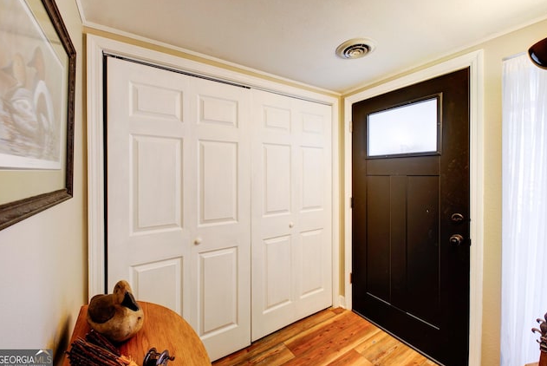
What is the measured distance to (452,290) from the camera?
5.15 feet

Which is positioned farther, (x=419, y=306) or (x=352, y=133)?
(x=352, y=133)

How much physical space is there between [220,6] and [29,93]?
0.97 m

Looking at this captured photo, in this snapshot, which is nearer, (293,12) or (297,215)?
(293,12)

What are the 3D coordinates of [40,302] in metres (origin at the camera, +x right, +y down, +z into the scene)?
(-0.66, 0.34, 0.66)

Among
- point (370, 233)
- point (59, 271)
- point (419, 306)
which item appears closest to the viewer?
point (59, 271)

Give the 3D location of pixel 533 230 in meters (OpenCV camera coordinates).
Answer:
(1.45, 0.26, 1.27)

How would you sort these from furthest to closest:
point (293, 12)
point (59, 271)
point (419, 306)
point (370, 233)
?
point (370, 233), point (419, 306), point (293, 12), point (59, 271)

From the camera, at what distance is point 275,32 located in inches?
53.6

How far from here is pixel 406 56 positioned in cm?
163

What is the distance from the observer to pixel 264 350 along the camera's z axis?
5.87ft

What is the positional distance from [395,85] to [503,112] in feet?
2.43

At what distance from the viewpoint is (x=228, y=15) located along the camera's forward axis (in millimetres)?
1224

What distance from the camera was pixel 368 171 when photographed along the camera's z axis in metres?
2.10

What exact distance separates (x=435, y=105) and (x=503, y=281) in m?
1.20

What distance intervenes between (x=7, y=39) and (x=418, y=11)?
1.59 meters

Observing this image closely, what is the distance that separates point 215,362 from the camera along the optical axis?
5.53ft

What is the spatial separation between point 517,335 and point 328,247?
133cm

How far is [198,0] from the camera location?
112 cm

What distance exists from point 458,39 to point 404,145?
2.40ft

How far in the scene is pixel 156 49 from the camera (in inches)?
58.0

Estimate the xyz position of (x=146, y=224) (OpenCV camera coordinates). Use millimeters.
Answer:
(-799, 259, 1447)

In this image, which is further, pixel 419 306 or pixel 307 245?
pixel 307 245
